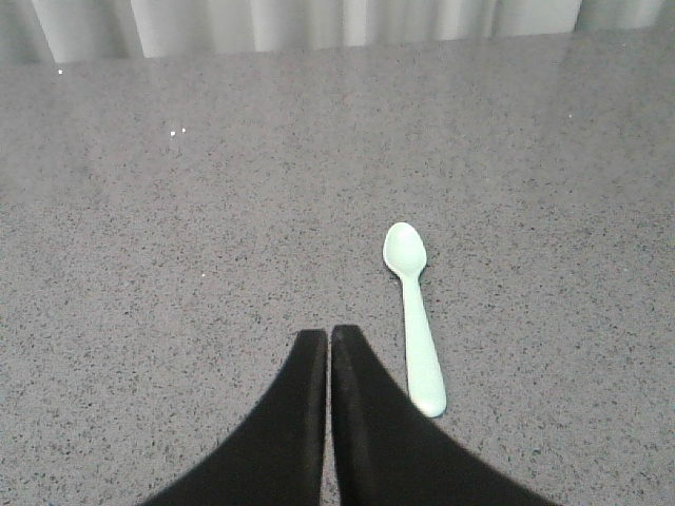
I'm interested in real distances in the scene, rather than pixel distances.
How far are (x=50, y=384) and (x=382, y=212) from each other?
28.2 centimetres

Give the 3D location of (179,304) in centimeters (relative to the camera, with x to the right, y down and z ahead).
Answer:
(-10.8, 5.5, 39.0)

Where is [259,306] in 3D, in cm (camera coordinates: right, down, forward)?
(-4.8, 5.6, 38.6)

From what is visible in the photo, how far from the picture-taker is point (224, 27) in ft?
2.40

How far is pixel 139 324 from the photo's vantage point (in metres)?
0.38

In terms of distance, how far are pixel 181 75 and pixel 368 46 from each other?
0.808ft

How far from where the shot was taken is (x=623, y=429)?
31.1cm

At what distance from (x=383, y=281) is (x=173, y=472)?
19.2 cm

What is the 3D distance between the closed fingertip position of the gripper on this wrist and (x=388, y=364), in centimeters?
23.9

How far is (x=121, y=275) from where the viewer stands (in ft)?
1.35

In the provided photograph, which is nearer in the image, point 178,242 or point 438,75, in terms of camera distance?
point 178,242

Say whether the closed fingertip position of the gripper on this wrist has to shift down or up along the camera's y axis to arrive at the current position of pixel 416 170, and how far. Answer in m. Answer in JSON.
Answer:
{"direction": "up", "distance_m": 0.088}

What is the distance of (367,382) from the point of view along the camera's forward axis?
0.09 m

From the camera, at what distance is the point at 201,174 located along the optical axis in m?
0.51

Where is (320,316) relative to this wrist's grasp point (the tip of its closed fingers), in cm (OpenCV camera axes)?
(-0.4, 3.2, 25.7)

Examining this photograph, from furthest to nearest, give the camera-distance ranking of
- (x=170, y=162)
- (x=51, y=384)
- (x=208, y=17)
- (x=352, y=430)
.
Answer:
(x=208, y=17), (x=170, y=162), (x=51, y=384), (x=352, y=430)

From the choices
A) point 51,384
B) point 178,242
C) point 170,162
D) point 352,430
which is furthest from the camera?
point 170,162

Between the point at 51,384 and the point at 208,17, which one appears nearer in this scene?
the point at 51,384

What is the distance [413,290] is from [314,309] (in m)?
0.07

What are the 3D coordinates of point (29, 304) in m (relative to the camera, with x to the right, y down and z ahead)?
(-0.223, 0.055, 0.395)

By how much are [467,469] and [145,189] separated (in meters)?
0.47

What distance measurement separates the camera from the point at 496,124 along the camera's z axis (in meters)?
0.55

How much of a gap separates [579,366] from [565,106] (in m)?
0.33

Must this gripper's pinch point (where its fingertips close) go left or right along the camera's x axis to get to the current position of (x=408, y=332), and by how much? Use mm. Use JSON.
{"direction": "right", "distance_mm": 57}

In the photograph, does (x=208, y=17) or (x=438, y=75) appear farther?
(x=208, y=17)

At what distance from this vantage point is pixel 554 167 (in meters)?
0.49

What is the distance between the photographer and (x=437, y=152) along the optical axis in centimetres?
51.9
